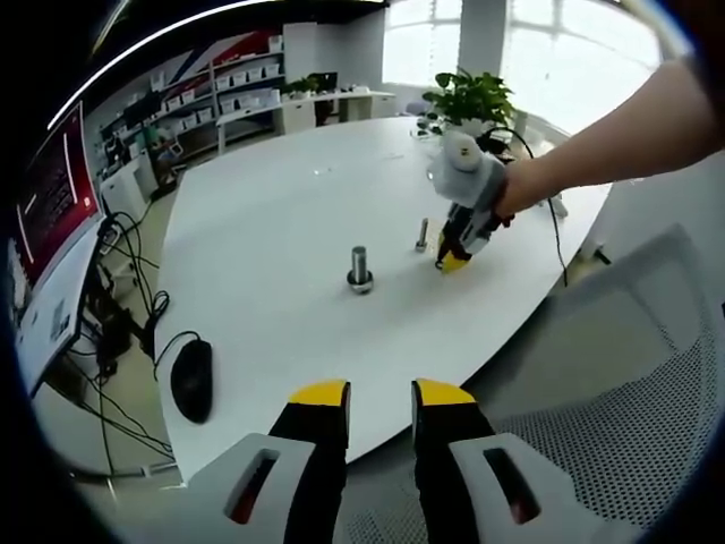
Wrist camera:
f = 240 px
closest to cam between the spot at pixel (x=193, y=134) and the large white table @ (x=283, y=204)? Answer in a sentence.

The large white table @ (x=283, y=204) is closer.

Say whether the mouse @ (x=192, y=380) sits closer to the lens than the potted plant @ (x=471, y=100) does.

yes

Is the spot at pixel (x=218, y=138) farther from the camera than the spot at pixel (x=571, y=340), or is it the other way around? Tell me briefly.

The spot at pixel (x=218, y=138), by depth.

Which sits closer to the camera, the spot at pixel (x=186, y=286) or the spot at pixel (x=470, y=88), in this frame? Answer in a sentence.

That would be the spot at pixel (x=186, y=286).

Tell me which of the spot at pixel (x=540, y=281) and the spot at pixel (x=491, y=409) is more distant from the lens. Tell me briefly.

Probably the spot at pixel (x=540, y=281).

